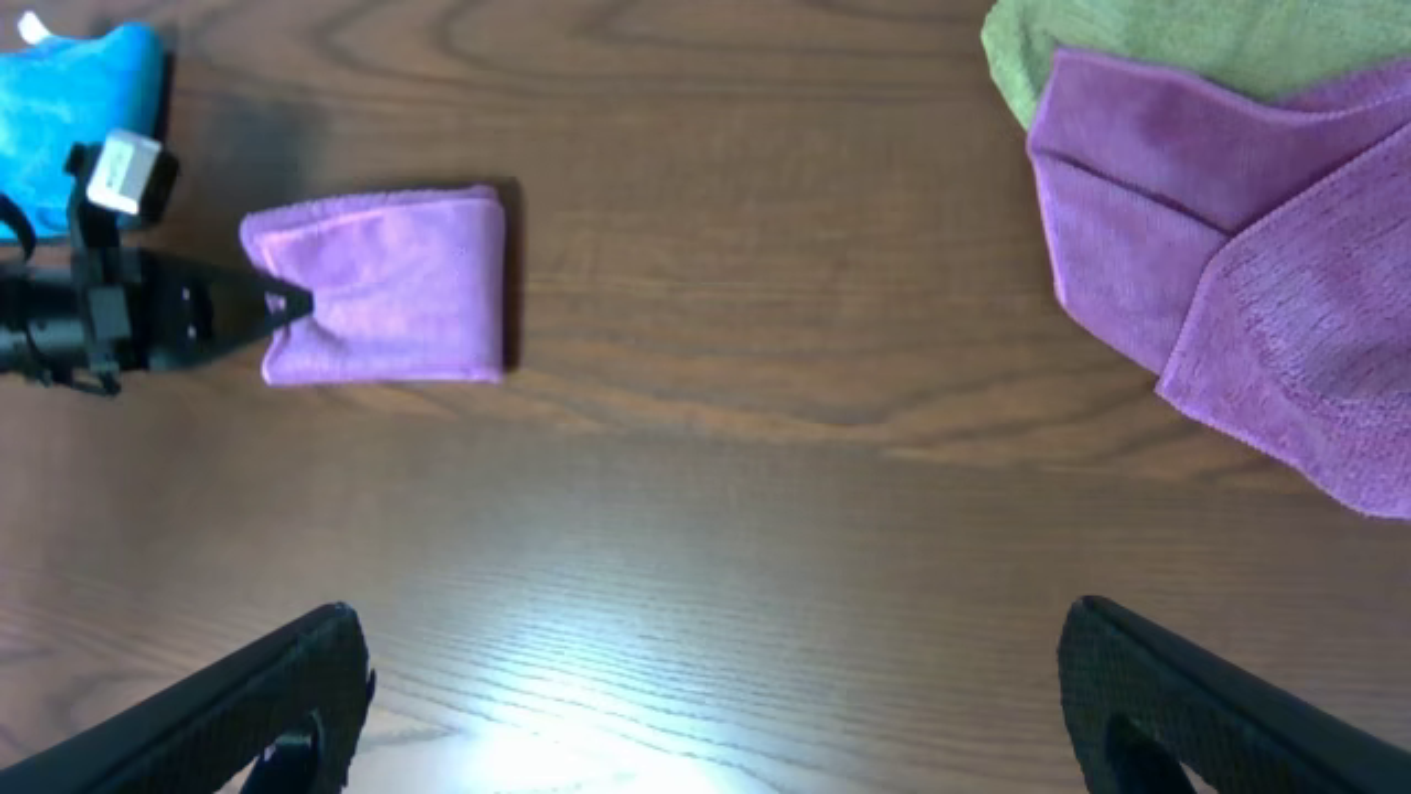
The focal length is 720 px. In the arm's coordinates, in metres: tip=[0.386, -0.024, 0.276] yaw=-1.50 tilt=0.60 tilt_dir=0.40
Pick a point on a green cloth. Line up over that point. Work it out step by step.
Green cloth: at (1266, 45)
Spot straight below the gripper: (820, 536)
Offset right in the image ≈ 0.196 m
Offset up in the image ≈ 0.215 m
Image right, in the arm's axes = (cos(yaw), sin(yaw)) = (cos(-1.50), sin(-1.50)) = (0.071, -0.997)
Image up, in the arm's axes = (-sin(yaw), cos(yaw)) = (0.997, 0.071)
Move = offset right * image right + offset up * image up = 0.196 * (0.071, -0.997) + 0.215 * (0.997, 0.071) = (0.228, -0.180) m
Goal = tip + move = (0.386, -0.024) + (0.228, -0.180) = (0.614, -0.204) m
Distance to move = sqrt(0.228^2 + (-0.180)^2) = 0.290 m
Lined up to begin with (within 0.02 m)? 0.290 >= 0.02, so no
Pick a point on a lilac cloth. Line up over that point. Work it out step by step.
Lilac cloth: at (393, 254)
Spot straight below the gripper: (820, 536)
Offset right in the image ≈ -0.239 m
Offset up in the image ≈ 0.156 m
Image right, in the arm's axes = (cos(yaw), sin(yaw)) = (cos(-1.50), sin(-1.50)) = (0.071, -0.997)
Image up, in the arm's axes = (-sin(yaw), cos(yaw)) = (0.997, 0.071)
Move = offset right * image right + offset up * image up = -0.239 * (0.071, -0.997) + 0.156 * (0.997, 0.071) = (0.139, 0.249) m
Goal = tip + move = (0.386, -0.024) + (0.139, 0.249) = (0.525, 0.225) m
Distance to move = sqrt(0.139^2 + 0.249^2) = 0.285 m
Lined up to begin with (within 0.02 m)? 0.285 >= 0.02, so no
